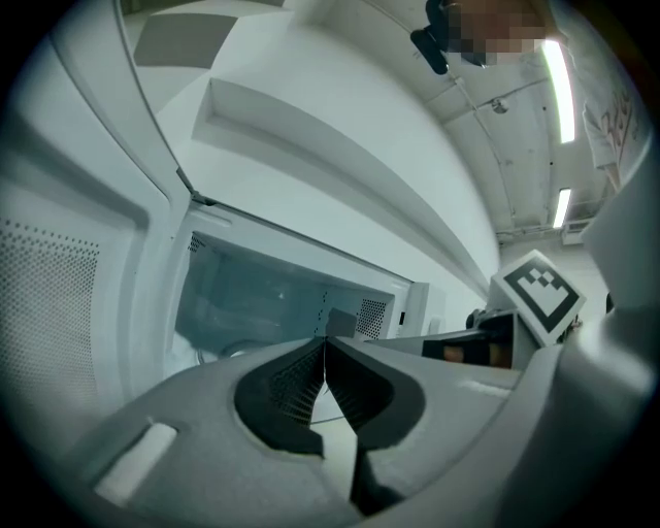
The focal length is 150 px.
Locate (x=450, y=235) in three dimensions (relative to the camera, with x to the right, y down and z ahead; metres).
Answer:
(0.823, -0.173, 0.866)

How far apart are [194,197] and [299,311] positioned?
377 millimetres

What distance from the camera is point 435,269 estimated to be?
0.972m

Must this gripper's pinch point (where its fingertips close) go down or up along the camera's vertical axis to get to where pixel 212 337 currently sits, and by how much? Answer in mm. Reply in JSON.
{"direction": "down", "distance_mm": 106}

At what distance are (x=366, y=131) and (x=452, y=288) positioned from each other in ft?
4.471

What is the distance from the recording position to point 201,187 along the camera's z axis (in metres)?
0.369

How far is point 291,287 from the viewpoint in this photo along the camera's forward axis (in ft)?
1.378

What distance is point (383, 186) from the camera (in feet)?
2.134

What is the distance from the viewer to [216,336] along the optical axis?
10.74 inches

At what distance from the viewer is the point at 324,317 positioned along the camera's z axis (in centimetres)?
40.6

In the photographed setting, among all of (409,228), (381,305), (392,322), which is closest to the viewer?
(392,322)

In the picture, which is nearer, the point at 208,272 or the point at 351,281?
the point at 351,281

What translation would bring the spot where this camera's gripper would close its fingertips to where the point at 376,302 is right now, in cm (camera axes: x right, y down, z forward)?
(8.3, 2.1, 15.6)

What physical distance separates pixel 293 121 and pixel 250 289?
0.561 m

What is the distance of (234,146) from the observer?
16.41 inches

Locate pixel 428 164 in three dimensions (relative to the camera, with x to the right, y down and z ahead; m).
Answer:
(0.621, -0.592, 0.753)

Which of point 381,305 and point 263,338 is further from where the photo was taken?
point 263,338

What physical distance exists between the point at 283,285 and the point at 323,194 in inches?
14.77

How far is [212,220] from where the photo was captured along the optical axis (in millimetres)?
121

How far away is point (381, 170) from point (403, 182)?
11.6 centimetres

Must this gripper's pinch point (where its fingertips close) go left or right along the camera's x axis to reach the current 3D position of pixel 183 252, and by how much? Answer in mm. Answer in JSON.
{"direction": "left", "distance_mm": 136}

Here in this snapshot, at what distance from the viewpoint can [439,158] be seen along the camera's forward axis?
0.900m

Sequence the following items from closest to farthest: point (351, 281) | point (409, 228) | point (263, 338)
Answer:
1. point (351, 281)
2. point (263, 338)
3. point (409, 228)

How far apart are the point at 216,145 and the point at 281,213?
0.342 metres

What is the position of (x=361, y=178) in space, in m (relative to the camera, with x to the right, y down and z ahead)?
(0.158, -0.374, 0.644)

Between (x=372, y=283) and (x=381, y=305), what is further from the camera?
(x=381, y=305)

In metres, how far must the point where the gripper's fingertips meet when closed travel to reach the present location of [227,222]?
0.136
